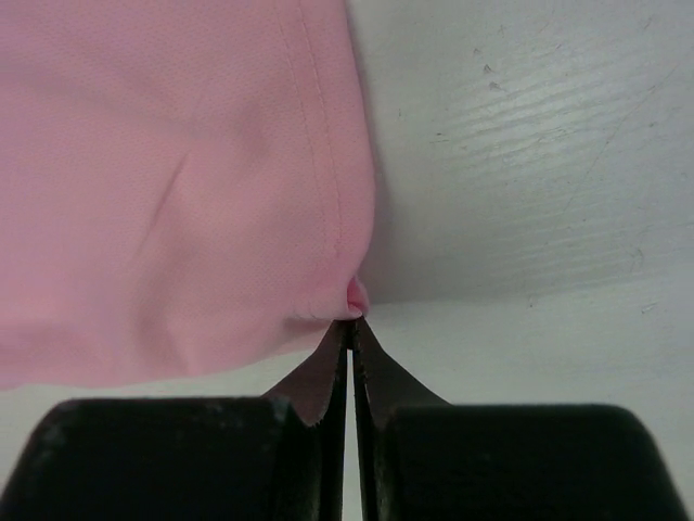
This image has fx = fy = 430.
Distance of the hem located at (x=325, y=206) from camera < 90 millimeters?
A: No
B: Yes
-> A
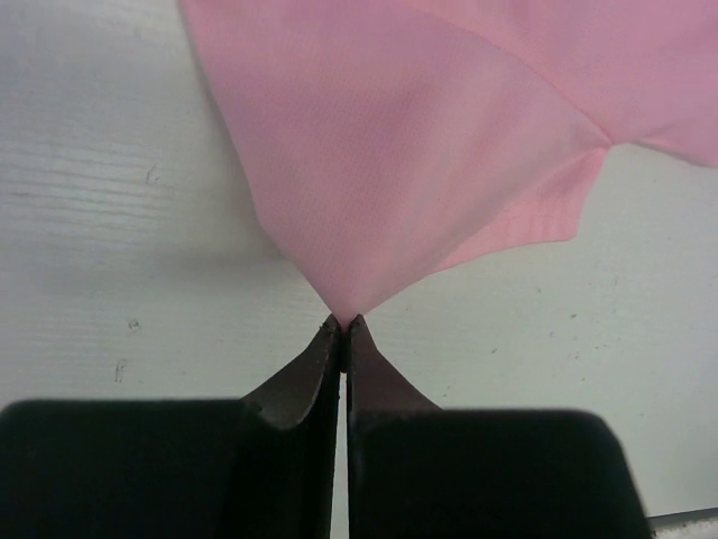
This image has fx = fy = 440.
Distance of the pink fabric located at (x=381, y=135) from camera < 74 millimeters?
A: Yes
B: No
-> B
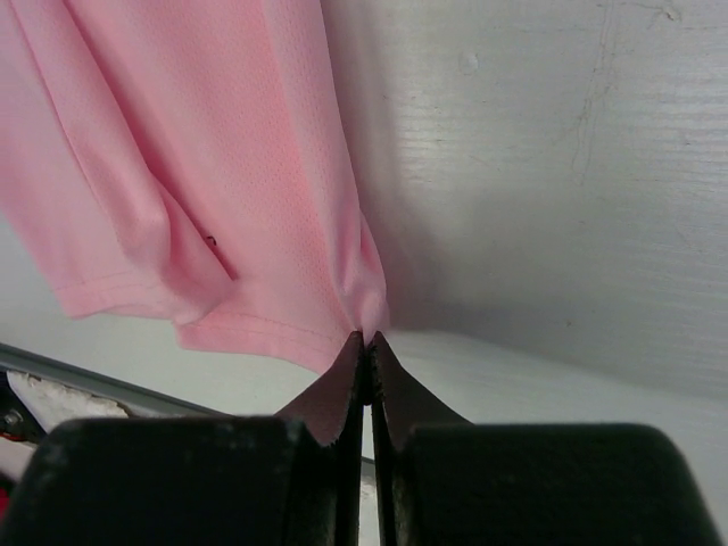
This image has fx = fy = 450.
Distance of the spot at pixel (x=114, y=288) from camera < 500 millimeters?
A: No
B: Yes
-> B
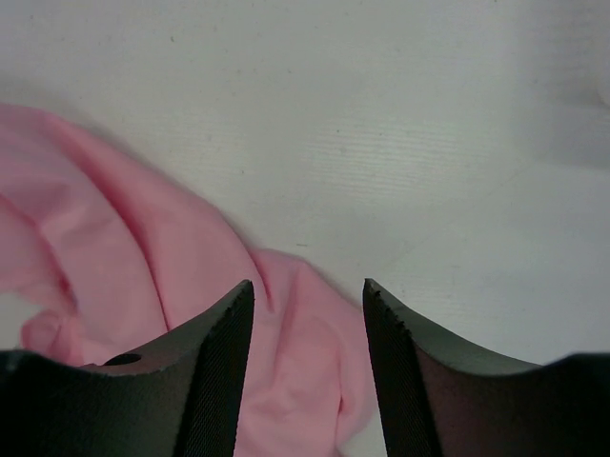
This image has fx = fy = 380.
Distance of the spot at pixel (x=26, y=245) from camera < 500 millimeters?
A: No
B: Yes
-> B
